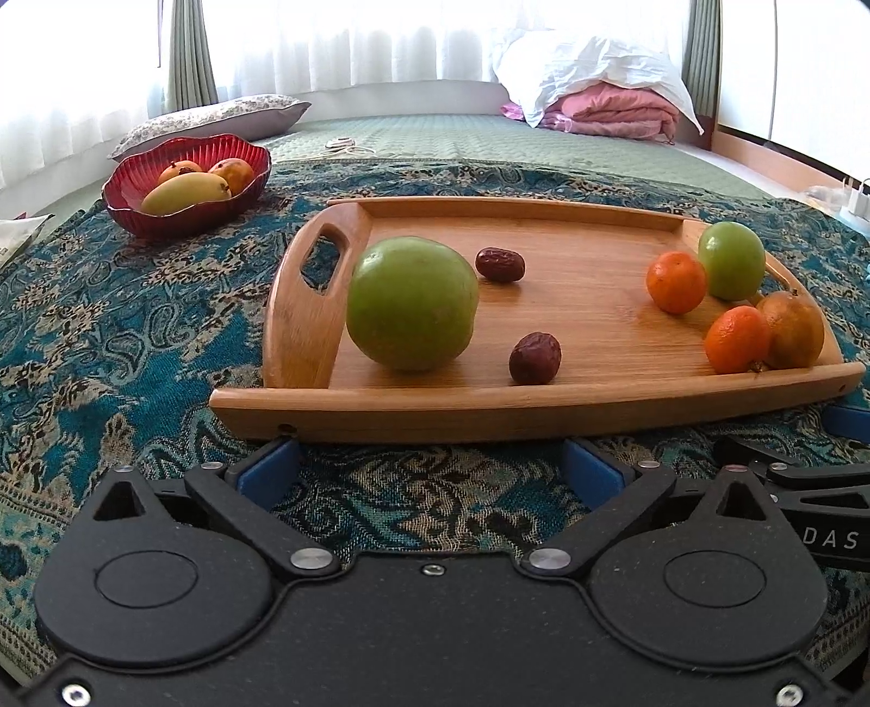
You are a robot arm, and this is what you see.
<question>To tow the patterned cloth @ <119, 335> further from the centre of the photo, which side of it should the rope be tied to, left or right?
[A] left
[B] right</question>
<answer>[A]</answer>
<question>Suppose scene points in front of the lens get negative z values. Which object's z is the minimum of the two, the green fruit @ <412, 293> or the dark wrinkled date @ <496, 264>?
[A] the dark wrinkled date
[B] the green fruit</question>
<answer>[A]</answer>
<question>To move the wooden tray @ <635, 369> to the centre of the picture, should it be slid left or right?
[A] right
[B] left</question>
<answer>[B]</answer>
